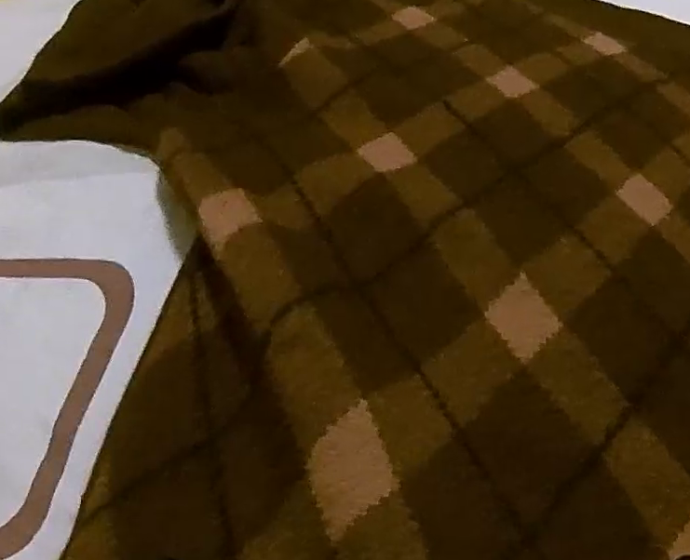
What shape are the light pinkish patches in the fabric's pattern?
Diamond-like squares
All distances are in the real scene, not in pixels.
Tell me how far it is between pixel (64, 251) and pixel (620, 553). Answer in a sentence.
The distance is about 193 mm.
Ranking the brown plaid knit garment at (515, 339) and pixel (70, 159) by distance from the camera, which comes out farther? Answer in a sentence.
That would be pixel (70, 159).
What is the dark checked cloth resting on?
It is lying on a white surface that has a brownish outline printed on it.
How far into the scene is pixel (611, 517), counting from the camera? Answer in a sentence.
The camera is 109 mm from pixel (611, 517).
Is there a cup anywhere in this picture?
No, there is no cup in view.
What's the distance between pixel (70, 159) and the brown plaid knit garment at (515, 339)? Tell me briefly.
Just about 192 mm.
